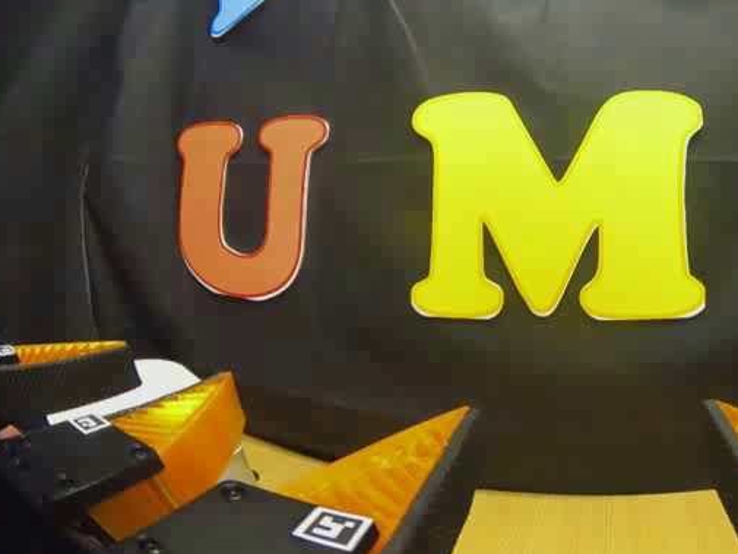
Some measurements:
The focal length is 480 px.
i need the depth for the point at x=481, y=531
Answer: roughly 58.7 centimetres
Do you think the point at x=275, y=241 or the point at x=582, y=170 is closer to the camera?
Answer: the point at x=582, y=170
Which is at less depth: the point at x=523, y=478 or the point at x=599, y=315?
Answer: the point at x=599, y=315
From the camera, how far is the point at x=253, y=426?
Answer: roughly 82.9 centimetres
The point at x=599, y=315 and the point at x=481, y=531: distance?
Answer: roughly 41.1 centimetres
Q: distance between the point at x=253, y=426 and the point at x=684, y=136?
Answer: roughly 87.7 centimetres
